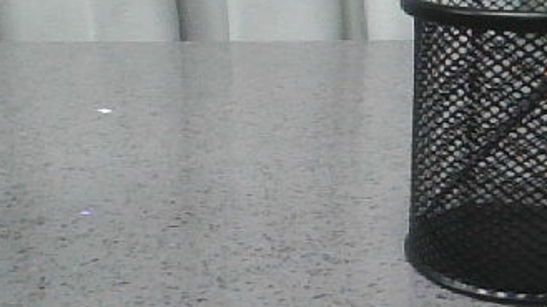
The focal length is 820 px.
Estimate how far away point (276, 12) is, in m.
0.665
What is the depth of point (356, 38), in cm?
72.5
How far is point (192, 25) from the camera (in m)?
0.713
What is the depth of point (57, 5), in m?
0.700
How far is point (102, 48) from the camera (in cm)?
67.4
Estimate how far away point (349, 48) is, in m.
0.733
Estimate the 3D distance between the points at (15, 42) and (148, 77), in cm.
13.1
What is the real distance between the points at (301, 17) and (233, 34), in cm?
6.0
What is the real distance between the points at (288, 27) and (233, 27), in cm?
4.7
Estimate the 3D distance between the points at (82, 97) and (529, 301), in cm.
56.7
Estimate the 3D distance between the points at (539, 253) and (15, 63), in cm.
59.5
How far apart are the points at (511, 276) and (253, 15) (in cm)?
45.9
